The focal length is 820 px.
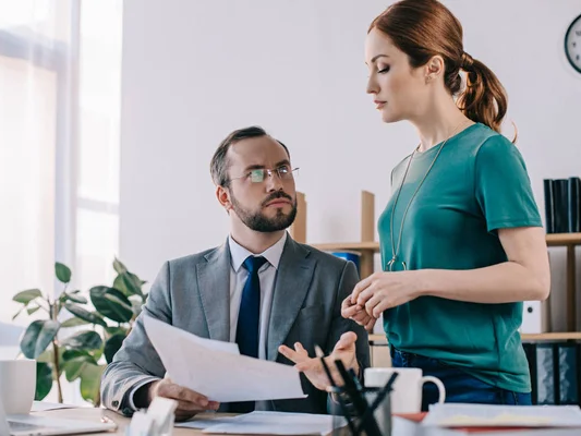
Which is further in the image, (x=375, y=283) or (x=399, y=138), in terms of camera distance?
(x=399, y=138)

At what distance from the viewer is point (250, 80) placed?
13.3 feet

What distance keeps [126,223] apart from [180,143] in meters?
0.50

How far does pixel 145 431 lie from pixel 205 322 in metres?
0.78

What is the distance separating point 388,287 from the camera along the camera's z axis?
1.36 meters

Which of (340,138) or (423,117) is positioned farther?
(340,138)

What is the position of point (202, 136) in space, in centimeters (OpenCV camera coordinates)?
(-44, -41, 411)

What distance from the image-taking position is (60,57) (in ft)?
13.9

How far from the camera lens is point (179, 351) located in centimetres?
137

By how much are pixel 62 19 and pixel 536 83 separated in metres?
2.40

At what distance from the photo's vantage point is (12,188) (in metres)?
3.86

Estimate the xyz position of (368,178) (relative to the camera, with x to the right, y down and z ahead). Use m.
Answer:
(0.36, -0.18, 3.76)

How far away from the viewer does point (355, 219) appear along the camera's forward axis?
3.75 meters

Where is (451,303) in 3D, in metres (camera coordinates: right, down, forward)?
(0.29, 0.15, 1.47)

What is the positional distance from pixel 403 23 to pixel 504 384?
69cm

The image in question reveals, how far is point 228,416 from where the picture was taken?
165 centimetres

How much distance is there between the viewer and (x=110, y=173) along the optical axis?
14.7 feet

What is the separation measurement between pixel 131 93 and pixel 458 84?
114 inches

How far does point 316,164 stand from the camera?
3.85 m

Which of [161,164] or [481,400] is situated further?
[161,164]

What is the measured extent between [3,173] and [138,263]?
2.58 feet
